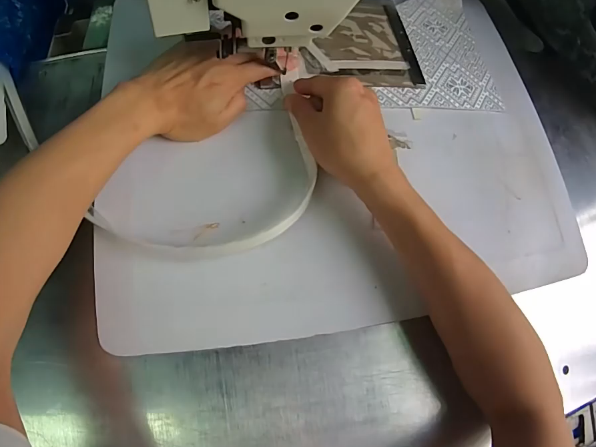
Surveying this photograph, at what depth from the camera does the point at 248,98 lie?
0.394m

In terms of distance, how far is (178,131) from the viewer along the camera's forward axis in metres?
0.351

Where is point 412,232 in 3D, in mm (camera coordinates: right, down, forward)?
(88, 7, 308)

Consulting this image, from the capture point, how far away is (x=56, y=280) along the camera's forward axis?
1.097ft

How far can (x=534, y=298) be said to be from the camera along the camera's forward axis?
1.339 ft

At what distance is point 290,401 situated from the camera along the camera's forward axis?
1.034 feet

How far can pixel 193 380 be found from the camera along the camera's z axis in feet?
1.020

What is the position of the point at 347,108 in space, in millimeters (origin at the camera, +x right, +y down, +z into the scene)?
(40, -92, 318)

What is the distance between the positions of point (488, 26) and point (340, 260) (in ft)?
1.343

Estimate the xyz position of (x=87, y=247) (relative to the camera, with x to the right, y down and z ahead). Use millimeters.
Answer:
(-184, 23, 326)

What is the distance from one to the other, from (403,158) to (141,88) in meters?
0.258

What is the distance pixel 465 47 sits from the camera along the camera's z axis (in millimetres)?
468

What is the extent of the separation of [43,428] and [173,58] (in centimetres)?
35.6

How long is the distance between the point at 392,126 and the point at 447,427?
300 millimetres

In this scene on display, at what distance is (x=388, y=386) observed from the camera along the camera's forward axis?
1.082 feet

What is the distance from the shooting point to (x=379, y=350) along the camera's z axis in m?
0.338

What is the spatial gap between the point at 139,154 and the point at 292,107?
0.148 m

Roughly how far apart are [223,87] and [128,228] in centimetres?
15.1
